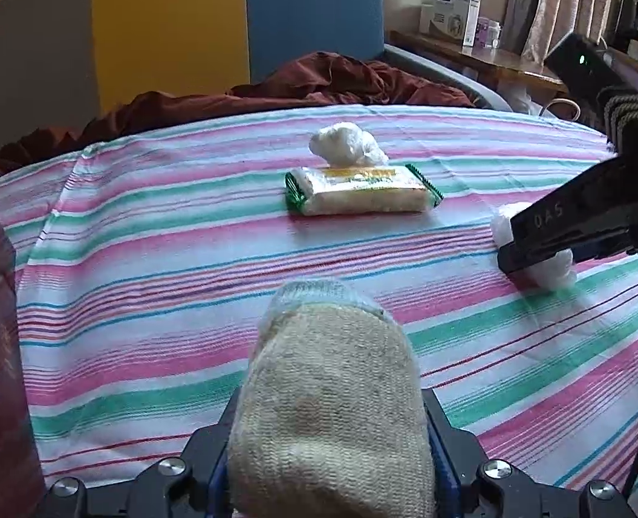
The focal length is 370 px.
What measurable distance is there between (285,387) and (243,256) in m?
0.144

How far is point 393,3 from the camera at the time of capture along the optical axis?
111.2cm

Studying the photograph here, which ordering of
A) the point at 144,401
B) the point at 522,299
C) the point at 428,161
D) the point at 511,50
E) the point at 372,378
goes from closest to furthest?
the point at 372,378
the point at 144,401
the point at 522,299
the point at 428,161
the point at 511,50

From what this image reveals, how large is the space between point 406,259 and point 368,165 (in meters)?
0.097

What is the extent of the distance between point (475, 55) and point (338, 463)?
3.638ft

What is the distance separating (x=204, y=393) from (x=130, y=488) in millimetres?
91

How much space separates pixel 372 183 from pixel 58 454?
0.254m

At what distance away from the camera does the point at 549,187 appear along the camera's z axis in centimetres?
33.4

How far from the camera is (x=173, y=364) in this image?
160 millimetres

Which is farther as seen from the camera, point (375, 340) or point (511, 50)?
point (511, 50)

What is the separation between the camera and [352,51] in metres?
0.882

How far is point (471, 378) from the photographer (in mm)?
162

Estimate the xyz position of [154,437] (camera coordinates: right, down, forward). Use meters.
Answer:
(-0.069, 0.072, 0.130)

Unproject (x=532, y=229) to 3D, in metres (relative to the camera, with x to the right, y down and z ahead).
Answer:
(0.121, -0.020, 0.187)

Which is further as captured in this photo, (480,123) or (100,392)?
(480,123)

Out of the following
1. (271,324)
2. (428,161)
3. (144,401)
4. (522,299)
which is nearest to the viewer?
(271,324)

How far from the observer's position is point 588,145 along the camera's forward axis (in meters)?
0.481

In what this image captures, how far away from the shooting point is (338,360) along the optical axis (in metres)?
0.089

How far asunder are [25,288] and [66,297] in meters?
0.038

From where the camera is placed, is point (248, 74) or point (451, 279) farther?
point (248, 74)

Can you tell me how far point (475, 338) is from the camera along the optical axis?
181 millimetres

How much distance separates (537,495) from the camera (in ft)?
0.184

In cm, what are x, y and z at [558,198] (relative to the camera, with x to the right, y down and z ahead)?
(12.6, -3.5, 16.5)
